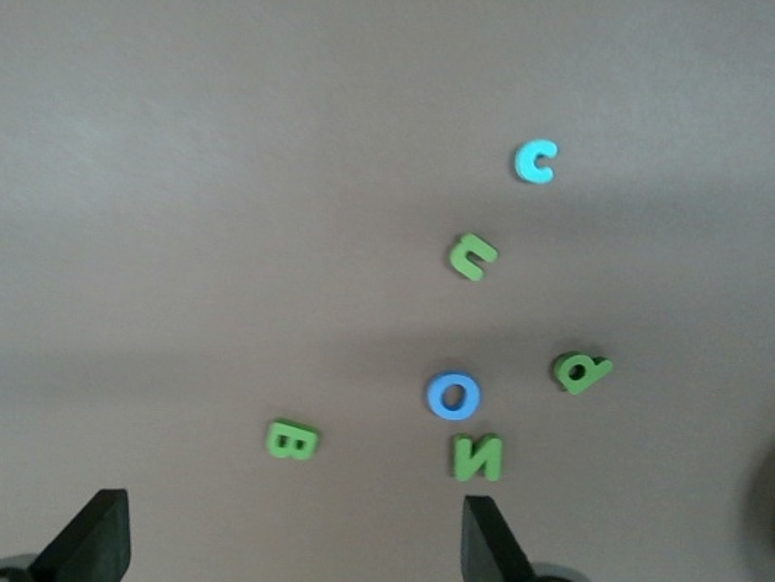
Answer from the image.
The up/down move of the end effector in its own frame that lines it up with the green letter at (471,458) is 0.058m down.
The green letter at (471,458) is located 0.244m from the end effector's fingertips.
